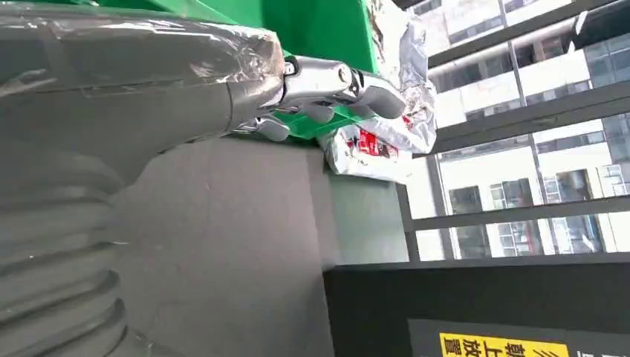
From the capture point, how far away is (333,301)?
353 mm

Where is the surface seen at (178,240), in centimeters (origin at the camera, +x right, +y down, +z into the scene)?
(-9.3, 4.1, 22.3)

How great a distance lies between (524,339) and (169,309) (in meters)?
0.262

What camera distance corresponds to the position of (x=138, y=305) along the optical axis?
0.192m

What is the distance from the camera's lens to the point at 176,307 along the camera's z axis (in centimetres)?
21.3

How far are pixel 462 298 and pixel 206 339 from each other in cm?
20.8

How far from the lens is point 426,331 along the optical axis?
290 mm

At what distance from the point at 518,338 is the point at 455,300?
0.050 meters

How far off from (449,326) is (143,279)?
0.246 meters

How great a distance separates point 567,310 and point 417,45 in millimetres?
547

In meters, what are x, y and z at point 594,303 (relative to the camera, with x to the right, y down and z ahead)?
(0.196, 0.086, 0.222)

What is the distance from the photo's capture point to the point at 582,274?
0.226 metres

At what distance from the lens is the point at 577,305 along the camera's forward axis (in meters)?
0.228

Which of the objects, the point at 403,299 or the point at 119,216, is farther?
the point at 403,299

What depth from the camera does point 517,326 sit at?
9.78 inches

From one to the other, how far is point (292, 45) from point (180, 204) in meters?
0.306

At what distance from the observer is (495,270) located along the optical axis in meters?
0.258

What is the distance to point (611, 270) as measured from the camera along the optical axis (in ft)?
0.712

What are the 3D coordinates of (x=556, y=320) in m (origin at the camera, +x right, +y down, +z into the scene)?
(0.178, 0.103, 0.235)

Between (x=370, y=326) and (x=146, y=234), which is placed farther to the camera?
(x=370, y=326)
